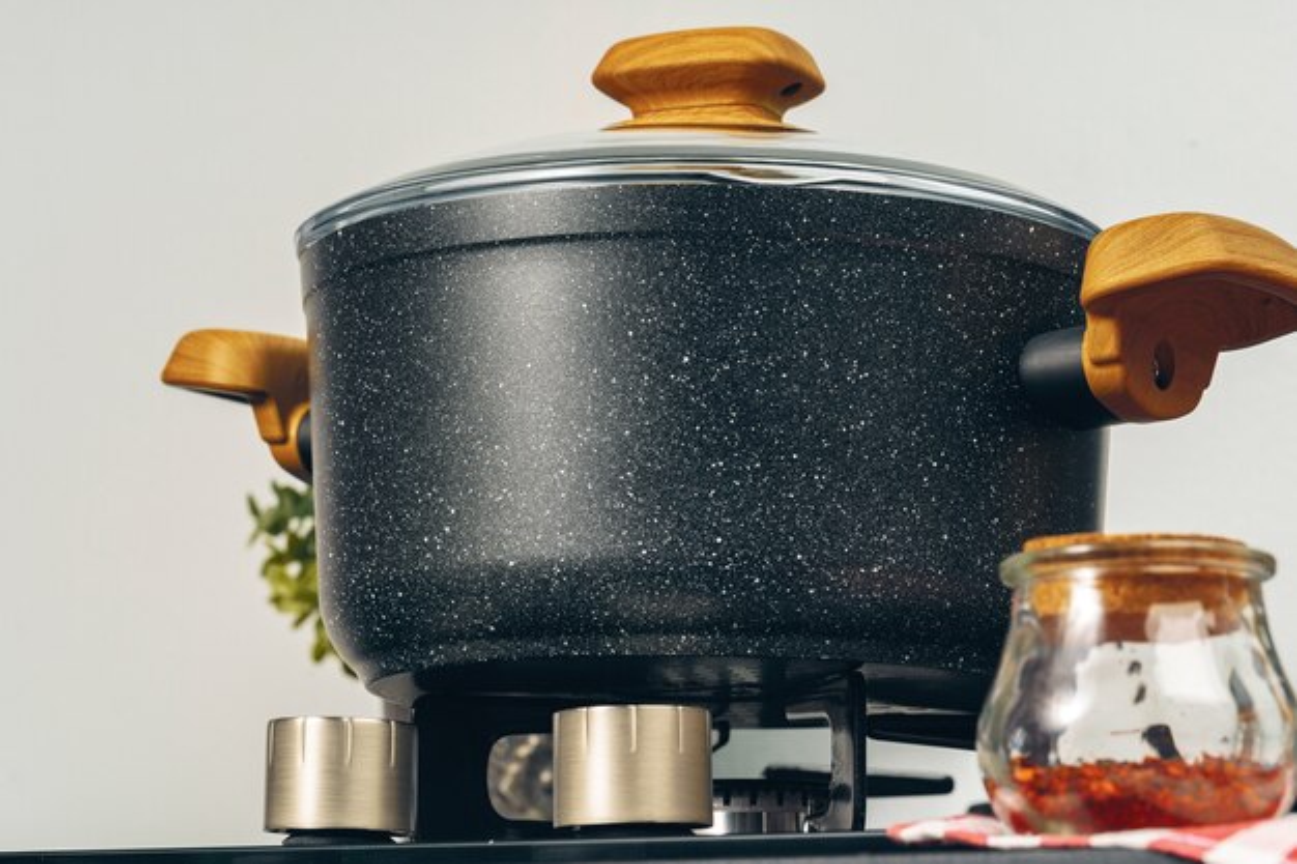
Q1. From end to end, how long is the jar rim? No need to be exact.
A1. 7 centimetres

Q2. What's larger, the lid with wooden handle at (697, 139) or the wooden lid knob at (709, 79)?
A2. The lid with wooden handle

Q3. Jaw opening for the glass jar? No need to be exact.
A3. 9 centimetres

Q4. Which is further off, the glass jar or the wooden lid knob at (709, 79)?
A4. The wooden lid knob

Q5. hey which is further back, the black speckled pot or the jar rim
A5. The black speckled pot

